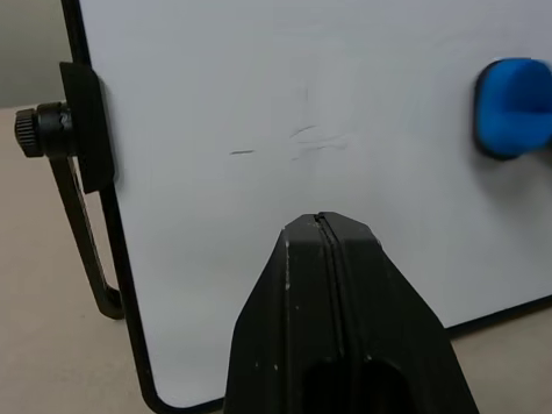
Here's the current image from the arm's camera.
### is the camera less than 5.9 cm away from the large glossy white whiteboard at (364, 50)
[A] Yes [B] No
B

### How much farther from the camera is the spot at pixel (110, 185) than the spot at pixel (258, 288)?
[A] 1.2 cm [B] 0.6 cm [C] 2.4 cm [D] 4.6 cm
D

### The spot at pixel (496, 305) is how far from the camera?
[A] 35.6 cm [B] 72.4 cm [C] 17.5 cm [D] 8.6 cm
C

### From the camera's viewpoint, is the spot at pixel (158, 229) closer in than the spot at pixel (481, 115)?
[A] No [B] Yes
B

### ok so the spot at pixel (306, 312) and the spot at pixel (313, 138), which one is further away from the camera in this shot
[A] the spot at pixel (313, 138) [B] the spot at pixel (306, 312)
A

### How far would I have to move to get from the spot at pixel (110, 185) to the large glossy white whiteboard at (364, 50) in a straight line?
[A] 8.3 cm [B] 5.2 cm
A

